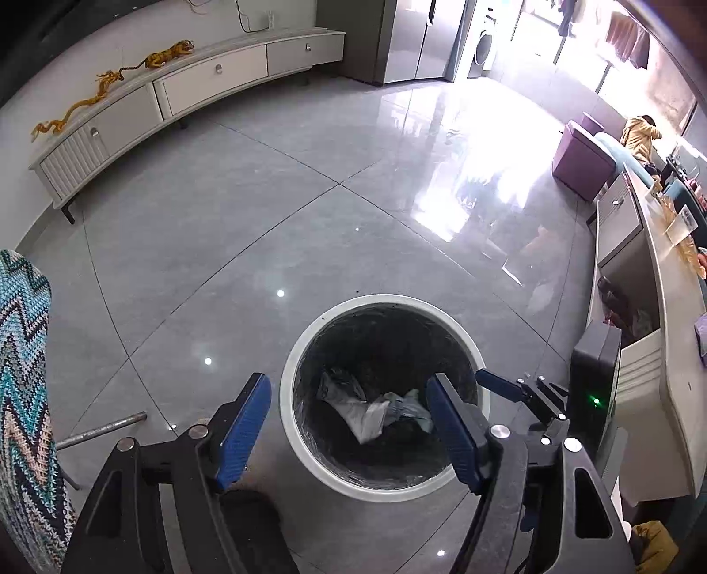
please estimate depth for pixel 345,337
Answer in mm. 369
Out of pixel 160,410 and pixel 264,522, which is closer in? pixel 264,522
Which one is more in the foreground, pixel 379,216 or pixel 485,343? pixel 485,343
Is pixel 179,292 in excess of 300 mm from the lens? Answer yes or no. yes
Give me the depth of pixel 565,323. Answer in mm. 654
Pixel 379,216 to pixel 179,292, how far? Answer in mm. 587
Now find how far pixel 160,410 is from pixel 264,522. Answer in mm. 347
